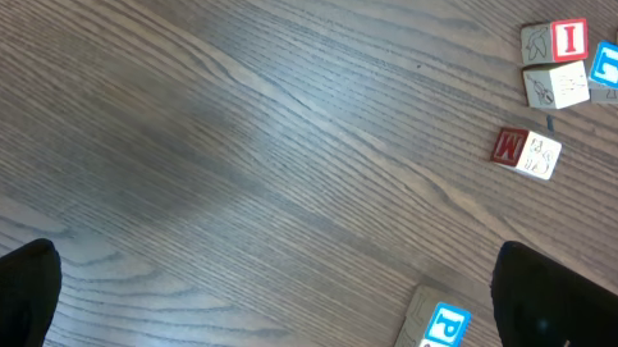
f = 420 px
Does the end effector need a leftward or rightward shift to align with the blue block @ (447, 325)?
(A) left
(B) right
B
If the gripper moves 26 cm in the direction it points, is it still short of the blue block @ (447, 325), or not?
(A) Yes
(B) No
B
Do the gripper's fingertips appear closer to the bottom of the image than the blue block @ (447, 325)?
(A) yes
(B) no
B
